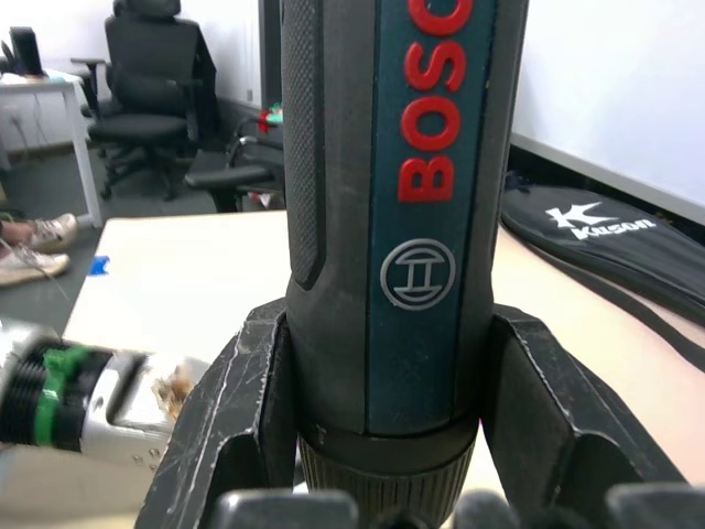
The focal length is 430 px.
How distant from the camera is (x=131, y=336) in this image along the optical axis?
1.262 feet

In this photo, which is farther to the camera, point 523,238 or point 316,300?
point 523,238

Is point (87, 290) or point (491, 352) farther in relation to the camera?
point (87, 290)

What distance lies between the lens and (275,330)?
0.242ft

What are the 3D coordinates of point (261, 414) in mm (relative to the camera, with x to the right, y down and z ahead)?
(-13, 21, 59)

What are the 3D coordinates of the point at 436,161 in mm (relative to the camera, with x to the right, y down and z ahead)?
(12, -14, 60)

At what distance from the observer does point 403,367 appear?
70 millimetres

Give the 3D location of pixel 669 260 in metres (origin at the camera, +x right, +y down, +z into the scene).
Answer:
(0.376, 0.003, 0.507)

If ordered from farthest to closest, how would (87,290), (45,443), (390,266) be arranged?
(87,290) > (45,443) > (390,266)

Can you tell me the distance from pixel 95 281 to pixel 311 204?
1.564ft

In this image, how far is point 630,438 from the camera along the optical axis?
57 mm

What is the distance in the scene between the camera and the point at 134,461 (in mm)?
229

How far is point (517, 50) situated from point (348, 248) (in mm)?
37

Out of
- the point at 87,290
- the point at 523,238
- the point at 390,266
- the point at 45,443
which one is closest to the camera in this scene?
the point at 390,266

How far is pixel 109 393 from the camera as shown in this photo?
22.1 cm

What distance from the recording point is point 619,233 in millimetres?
588

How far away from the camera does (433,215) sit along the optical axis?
0.204 ft

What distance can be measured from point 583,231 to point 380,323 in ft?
2.020

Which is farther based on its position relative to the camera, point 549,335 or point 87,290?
point 87,290

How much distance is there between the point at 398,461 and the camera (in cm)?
7.6

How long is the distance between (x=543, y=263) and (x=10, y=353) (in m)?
0.551

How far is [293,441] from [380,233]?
4.2 cm
